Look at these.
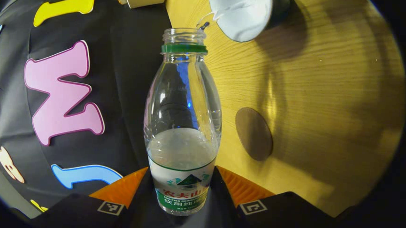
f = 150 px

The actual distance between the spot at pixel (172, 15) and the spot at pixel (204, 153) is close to fifty-three centimetres.
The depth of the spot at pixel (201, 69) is nine centimetres.
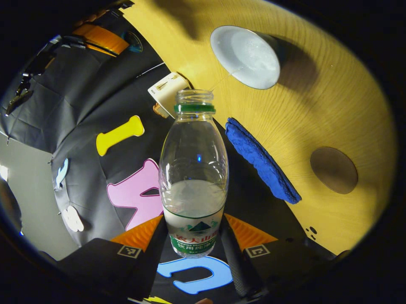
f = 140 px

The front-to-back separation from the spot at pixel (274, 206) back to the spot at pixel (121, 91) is eight centimetres.
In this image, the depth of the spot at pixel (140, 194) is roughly forty-four centimetres.
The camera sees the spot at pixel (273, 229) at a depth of thirty-six centimetres.
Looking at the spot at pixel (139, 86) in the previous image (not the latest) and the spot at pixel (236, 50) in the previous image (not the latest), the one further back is the spot at pixel (139, 86) in the previous image (not the latest).
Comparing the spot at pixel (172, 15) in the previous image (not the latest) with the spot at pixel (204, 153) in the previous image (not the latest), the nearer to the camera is the spot at pixel (204, 153) in the previous image (not the latest).
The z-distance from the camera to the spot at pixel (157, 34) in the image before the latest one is forty-five centimetres.
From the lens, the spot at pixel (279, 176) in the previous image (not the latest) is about sixteen centimetres away.
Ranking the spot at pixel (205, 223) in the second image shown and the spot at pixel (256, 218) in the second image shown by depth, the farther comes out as the spot at pixel (256, 218) in the second image shown.
